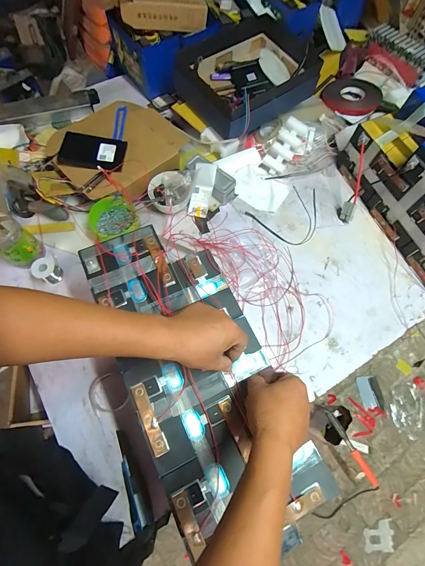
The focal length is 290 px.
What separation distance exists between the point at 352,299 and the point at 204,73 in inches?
31.41

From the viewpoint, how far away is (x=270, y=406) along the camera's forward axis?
0.35 meters

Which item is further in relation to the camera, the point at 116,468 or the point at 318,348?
the point at 318,348

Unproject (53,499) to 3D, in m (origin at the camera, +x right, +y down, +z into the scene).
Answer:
(-0.209, 0.286, 0.379)

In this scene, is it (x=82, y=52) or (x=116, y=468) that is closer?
(x=116, y=468)

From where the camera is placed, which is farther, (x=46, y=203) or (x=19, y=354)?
(x=46, y=203)

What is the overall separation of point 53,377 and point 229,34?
1065 mm

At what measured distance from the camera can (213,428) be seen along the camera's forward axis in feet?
1.45

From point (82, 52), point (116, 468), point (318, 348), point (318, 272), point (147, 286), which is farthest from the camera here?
point (82, 52)

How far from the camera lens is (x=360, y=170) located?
791 millimetres

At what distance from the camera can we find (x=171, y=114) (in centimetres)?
95.9

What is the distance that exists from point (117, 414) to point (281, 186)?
0.74 m

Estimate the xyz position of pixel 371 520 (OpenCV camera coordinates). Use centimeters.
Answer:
(63.5, 95.1, 114.8)

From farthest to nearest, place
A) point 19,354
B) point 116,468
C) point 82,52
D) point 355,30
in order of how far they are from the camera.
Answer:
point 82,52
point 355,30
point 116,468
point 19,354

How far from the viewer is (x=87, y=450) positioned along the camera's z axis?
0.59 m

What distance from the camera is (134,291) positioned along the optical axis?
0.52m

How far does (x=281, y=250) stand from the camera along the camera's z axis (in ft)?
2.57

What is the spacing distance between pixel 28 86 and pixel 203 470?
8.052 ft

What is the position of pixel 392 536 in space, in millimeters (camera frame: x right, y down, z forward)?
(709, 998, 1129)

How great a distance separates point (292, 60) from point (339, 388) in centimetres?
131.1

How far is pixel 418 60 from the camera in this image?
0.94 m

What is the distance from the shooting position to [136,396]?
0.45 meters

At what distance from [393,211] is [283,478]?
2.405 ft
